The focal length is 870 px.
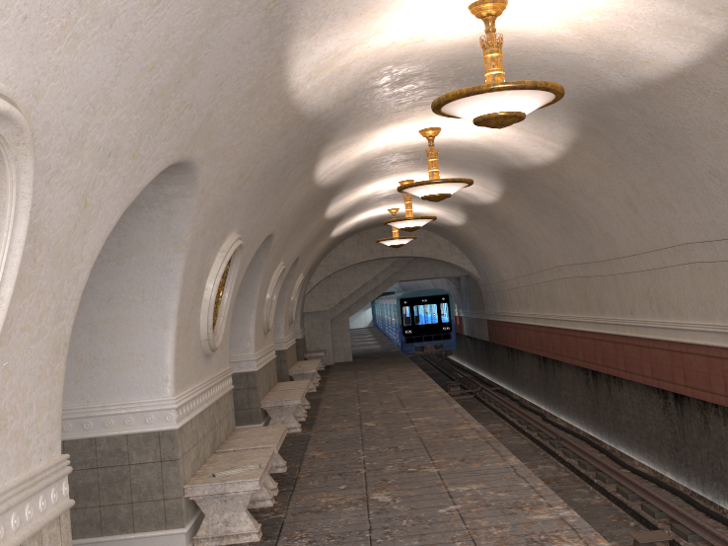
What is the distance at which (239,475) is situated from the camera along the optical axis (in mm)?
7365

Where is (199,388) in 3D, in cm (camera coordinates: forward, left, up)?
(818, 152, -106)

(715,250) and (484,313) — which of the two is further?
(484,313)

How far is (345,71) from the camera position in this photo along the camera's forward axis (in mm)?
7200

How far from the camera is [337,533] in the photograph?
7.14 metres

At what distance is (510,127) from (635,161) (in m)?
1.84

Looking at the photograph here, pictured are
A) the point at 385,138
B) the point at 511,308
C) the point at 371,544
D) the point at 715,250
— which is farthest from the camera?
the point at 511,308

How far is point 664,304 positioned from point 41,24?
9850 mm

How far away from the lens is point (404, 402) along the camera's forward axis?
15.6 meters

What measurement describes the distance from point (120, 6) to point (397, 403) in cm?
1274

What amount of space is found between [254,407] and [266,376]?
4.81 feet

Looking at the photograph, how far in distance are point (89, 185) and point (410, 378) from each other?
53.7 feet

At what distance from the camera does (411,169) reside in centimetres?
1483

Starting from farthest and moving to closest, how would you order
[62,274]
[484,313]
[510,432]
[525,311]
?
[484,313] > [525,311] > [510,432] > [62,274]

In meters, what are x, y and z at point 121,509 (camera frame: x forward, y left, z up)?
(7.05, 1.91, -1.87)

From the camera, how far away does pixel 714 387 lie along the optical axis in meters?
10.0

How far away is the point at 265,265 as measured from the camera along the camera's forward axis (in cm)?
1270

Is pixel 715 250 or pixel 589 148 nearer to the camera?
pixel 715 250

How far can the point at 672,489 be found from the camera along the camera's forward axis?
1136 centimetres

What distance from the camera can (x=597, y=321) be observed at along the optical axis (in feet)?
47.6

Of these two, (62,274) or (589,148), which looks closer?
(62,274)

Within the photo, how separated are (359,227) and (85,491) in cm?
1724

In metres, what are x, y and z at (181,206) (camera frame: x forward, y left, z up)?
(6.47, 1.34, 0.49)
